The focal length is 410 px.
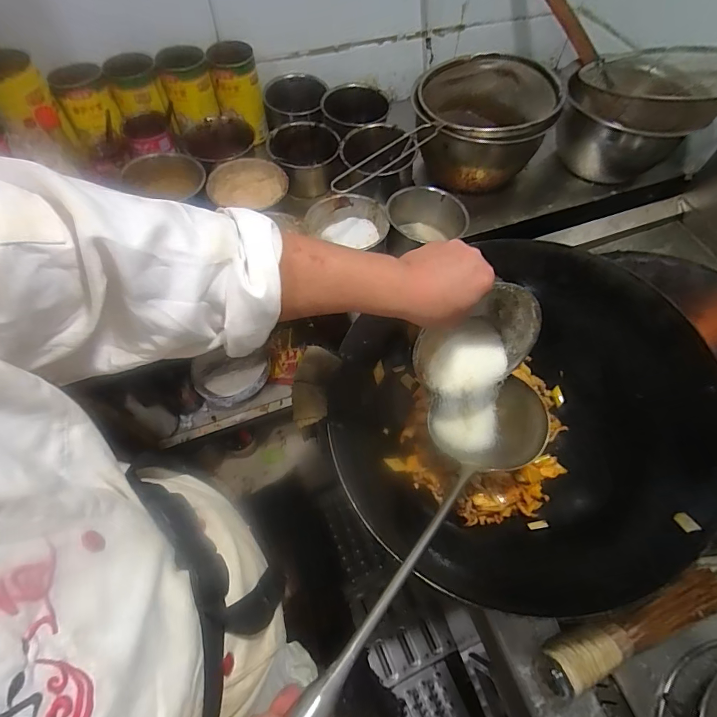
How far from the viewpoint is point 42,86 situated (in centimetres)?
79.3

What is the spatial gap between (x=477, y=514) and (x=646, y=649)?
0.971 feet

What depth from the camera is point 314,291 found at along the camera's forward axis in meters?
0.335

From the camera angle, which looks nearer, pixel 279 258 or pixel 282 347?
pixel 279 258

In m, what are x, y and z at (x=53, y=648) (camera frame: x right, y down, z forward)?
(-0.142, 0.134, 0.192)

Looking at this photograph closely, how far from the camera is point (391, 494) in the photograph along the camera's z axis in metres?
0.537

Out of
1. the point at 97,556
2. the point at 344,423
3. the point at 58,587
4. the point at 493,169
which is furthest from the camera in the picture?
the point at 493,169

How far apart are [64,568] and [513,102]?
1.109 metres

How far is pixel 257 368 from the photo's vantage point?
106.6cm

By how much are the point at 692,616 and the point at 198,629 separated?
2.019 feet

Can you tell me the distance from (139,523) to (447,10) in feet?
4.508

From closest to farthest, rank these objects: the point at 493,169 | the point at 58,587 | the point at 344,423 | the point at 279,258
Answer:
the point at 58,587 < the point at 279,258 < the point at 344,423 < the point at 493,169

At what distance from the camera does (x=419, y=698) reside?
111.8 centimetres

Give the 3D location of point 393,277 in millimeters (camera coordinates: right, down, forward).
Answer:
(30, -70, 356)

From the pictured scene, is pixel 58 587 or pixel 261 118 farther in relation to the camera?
pixel 261 118

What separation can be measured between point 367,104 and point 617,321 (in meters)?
0.749

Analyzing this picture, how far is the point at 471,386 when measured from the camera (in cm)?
51.7

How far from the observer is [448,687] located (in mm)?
1128

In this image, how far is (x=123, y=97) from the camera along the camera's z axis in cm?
83.0

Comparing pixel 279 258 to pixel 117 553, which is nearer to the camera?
pixel 117 553

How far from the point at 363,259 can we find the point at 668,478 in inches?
17.86

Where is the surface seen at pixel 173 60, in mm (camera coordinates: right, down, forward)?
(-382, -614, 854)

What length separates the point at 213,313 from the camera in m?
0.313
